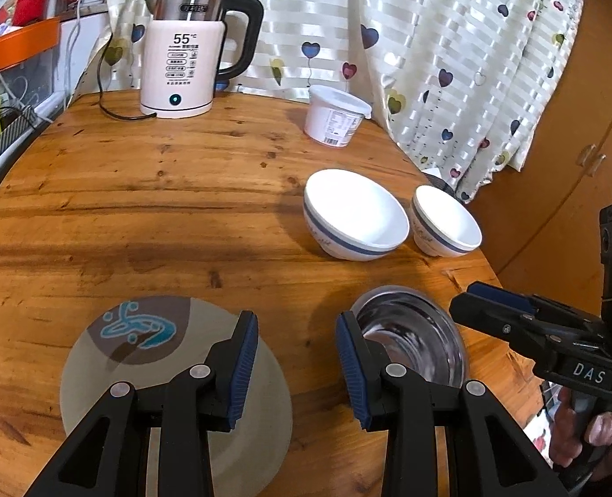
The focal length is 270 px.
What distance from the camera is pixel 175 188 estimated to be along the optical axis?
0.285 m

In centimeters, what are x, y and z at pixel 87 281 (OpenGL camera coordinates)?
(-19.0, -2.9, -17.9)

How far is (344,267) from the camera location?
284 mm

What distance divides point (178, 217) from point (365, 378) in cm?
24.7

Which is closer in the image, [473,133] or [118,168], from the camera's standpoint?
[118,168]

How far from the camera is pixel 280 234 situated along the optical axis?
0.287 meters

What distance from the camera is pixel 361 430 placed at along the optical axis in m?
0.177

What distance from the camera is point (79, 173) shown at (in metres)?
0.249

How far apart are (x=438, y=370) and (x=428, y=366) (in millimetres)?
11

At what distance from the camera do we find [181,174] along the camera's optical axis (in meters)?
0.302

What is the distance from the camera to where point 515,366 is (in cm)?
26.4

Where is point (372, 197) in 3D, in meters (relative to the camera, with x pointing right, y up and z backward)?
(0.075, 0.057, -0.300)

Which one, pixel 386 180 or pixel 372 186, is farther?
pixel 386 180

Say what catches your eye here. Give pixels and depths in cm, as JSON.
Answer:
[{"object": "plate", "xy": [150, 351], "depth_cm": 14.8}]

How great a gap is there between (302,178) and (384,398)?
13.18 inches

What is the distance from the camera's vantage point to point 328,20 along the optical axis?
19.12 inches

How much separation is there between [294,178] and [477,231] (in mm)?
267

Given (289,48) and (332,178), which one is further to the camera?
(289,48)
